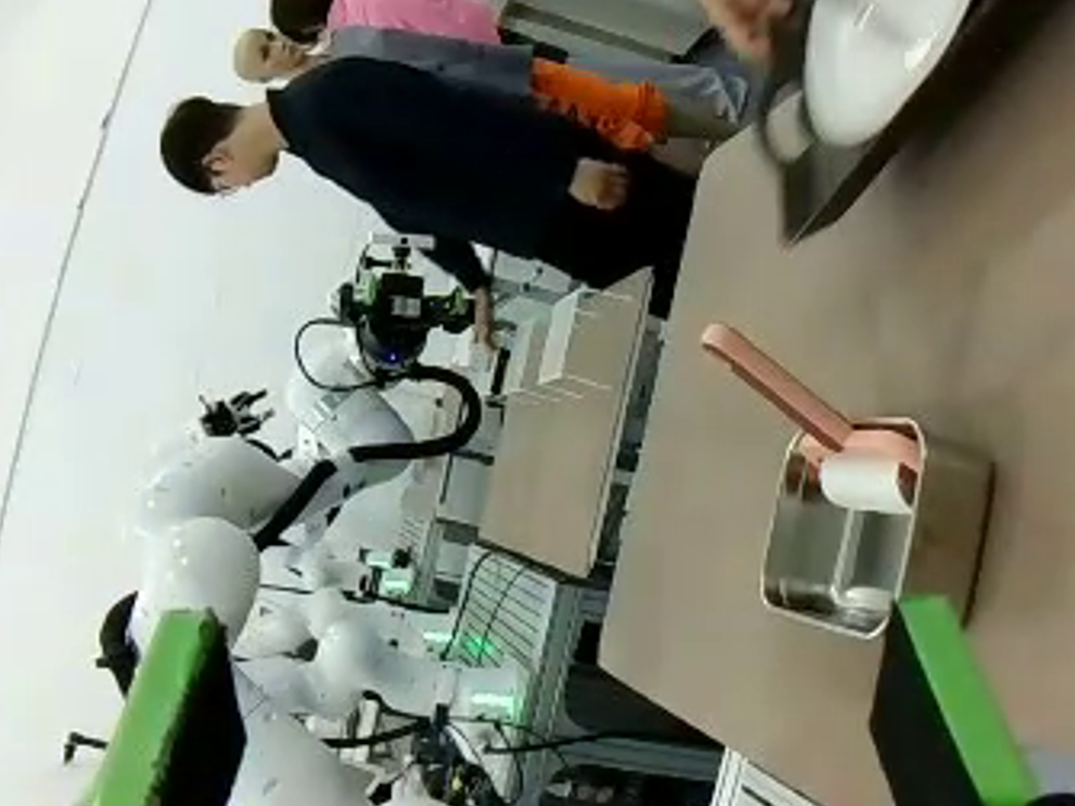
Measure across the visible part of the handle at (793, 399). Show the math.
True size ≈ 10.9 cm
Edges: (707, 328), (846, 442)
Apparent size = sqrt((846 - 707)^2 + (442 - 328)^2) = 180 px
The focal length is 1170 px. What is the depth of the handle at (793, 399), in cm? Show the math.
Depth = focal length * true size / apparent size = 1170 * 10.9 / 180 = 70.8 cm
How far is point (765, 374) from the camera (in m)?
0.67
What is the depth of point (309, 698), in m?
2.05
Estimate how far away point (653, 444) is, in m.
1.24
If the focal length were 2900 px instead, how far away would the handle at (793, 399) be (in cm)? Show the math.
Depth = focal length * true size / apparent size = 2900 * 10.9 / 180 = 175.6 cm
